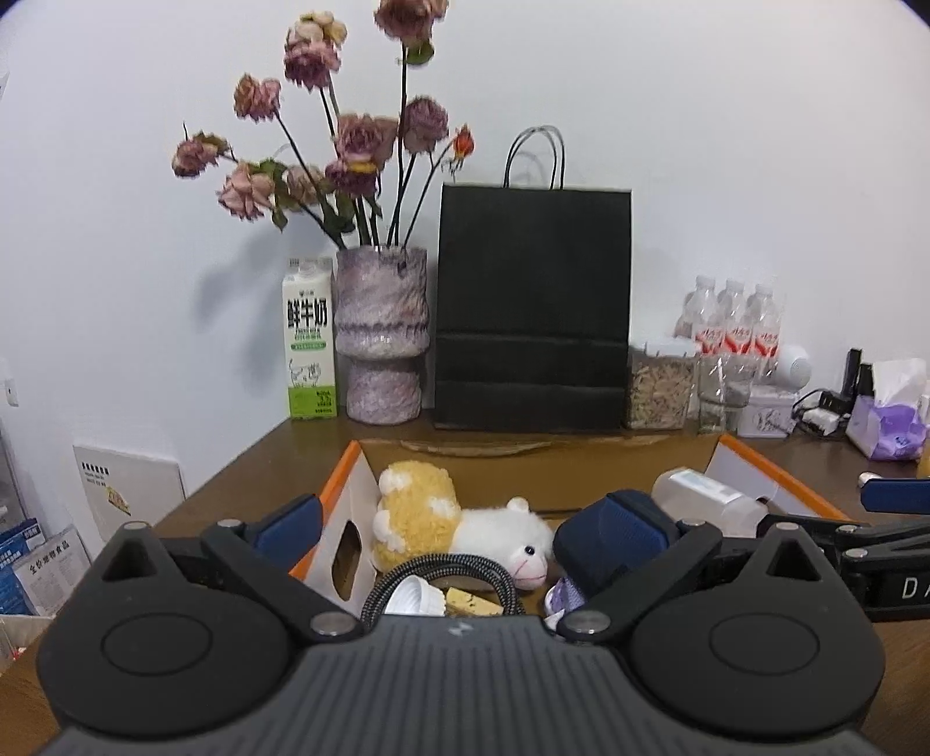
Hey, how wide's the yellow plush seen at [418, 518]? The real-world width of the yellow plush seen at [418, 518] is close to 55 mm.
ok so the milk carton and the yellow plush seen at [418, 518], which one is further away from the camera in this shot Between the yellow plush seen at [418, 518] and the milk carton, the one that lies farther from the camera is the milk carton.
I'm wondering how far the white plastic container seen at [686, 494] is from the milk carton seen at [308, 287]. The vector from the milk carton seen at [308, 287] to the white plastic container seen at [686, 494] has a length of 533 mm.
